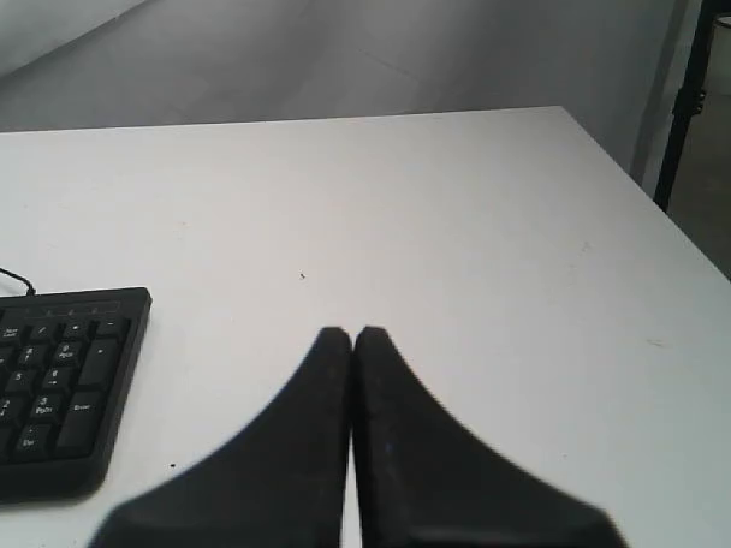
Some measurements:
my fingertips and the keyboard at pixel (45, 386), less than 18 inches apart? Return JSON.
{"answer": true}
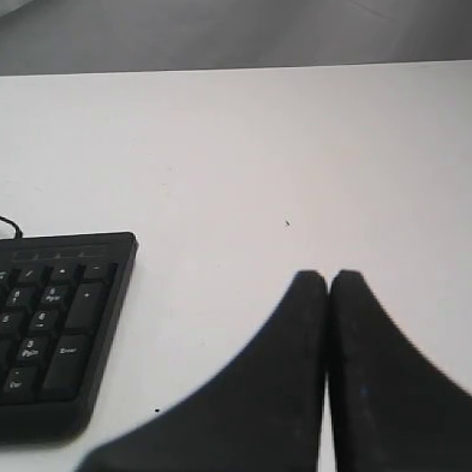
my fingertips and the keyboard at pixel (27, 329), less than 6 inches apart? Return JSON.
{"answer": false}
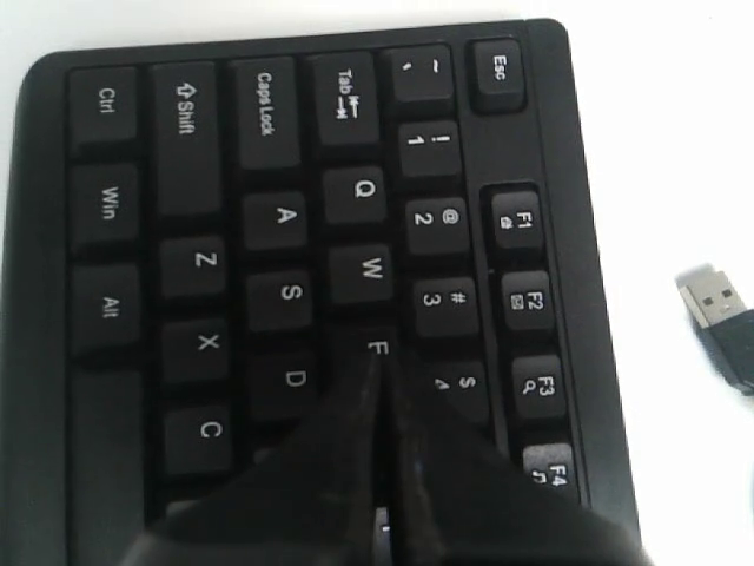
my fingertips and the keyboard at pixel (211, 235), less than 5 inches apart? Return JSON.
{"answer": true}
